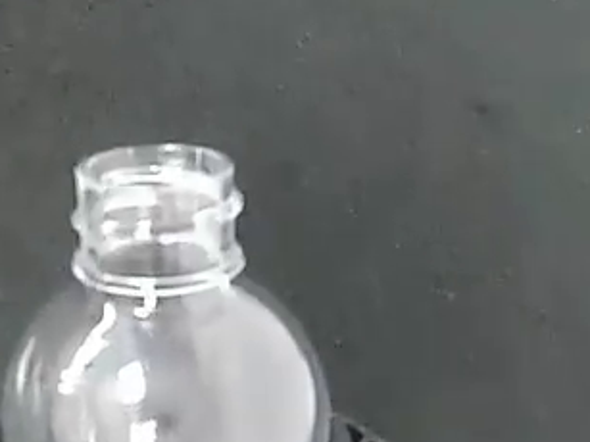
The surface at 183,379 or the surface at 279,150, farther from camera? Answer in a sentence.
The surface at 279,150 is the more distant one.
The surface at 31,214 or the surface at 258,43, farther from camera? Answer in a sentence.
The surface at 258,43 is the more distant one.
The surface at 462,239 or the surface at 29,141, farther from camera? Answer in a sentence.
The surface at 462,239 is the more distant one.
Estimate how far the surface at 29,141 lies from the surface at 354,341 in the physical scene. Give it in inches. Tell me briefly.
About 3.6 in, straight-line.
